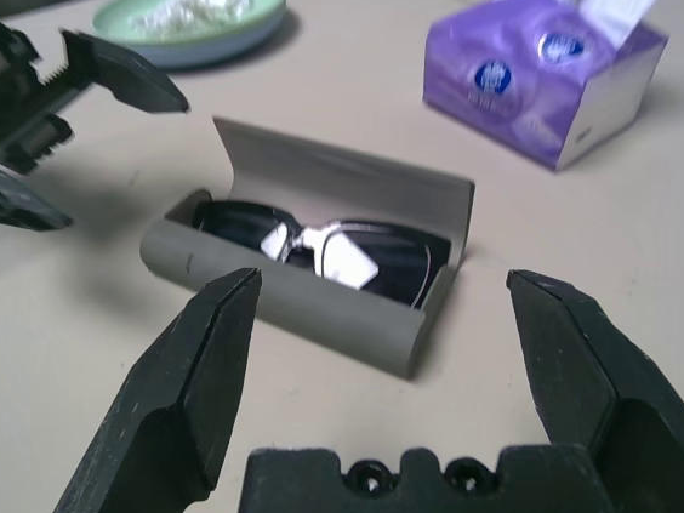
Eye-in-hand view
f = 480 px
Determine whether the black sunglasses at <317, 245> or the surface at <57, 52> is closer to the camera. The black sunglasses at <317, 245>
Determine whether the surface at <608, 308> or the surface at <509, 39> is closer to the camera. The surface at <608, 308>
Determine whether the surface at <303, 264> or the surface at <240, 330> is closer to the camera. The surface at <240, 330>
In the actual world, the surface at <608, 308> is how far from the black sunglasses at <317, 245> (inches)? 5.6 inches
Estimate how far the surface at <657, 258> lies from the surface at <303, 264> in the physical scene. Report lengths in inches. 7.2 inches
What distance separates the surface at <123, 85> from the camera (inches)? 9.2 inches
